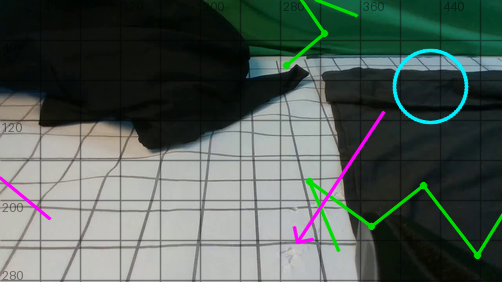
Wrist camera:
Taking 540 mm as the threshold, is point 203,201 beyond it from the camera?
no
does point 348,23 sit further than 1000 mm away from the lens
no
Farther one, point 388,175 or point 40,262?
point 388,175
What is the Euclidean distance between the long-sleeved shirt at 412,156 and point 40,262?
approximately 358 mm
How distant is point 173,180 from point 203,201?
approximately 45 mm
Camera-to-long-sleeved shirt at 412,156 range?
approximately 380 mm
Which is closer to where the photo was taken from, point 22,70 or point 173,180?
point 173,180
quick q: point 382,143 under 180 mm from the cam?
no
